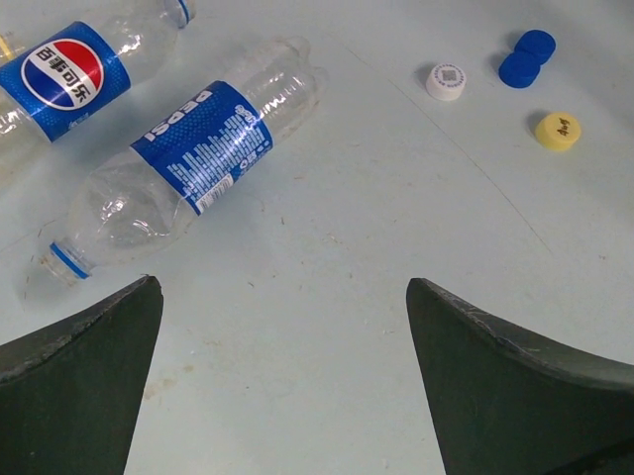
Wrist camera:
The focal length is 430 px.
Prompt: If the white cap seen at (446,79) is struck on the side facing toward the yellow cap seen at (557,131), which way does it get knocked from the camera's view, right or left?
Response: left

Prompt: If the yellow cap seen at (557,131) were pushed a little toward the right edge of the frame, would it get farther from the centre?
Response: yes

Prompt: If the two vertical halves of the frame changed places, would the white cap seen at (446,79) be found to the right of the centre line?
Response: no

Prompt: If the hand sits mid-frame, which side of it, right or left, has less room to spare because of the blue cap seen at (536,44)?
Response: right

